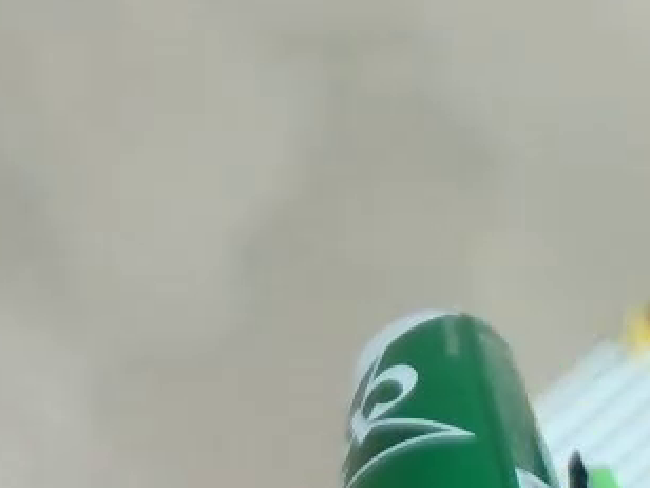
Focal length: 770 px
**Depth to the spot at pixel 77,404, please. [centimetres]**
Around 49.6 centimetres

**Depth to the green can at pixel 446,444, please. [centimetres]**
Around 13.0 centimetres

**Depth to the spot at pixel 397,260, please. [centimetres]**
Around 51.8 centimetres

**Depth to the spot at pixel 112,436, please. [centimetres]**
Around 50.4 centimetres

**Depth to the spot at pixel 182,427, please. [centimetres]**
Around 51.1 centimetres

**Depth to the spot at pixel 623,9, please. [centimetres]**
Around 51.8 centimetres

